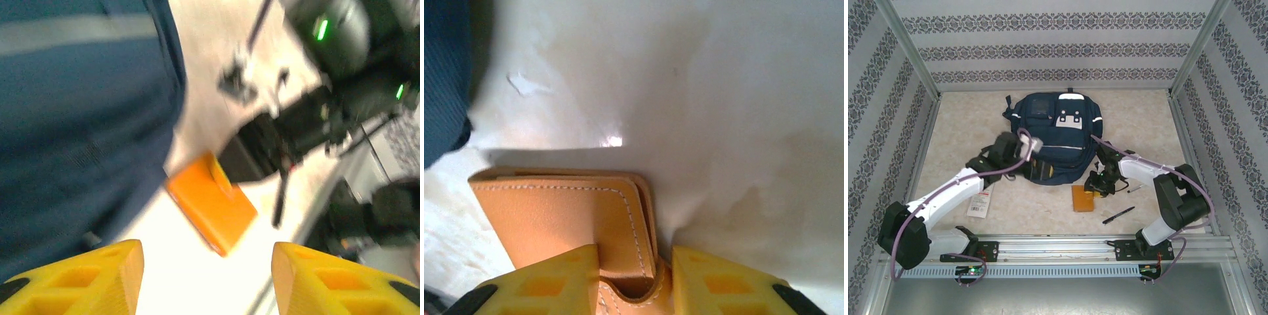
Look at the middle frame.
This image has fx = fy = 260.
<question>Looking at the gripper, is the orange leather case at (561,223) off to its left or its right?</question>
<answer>Left, that's it.</answer>
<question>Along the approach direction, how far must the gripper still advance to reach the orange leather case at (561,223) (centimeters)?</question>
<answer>Estimated 0.6 centimeters.</answer>
